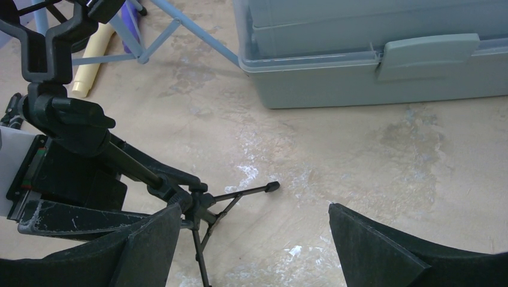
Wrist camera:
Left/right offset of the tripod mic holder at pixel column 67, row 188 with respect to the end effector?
It's 14.2 cm left.
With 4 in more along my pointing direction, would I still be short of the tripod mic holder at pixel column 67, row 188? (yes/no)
No.
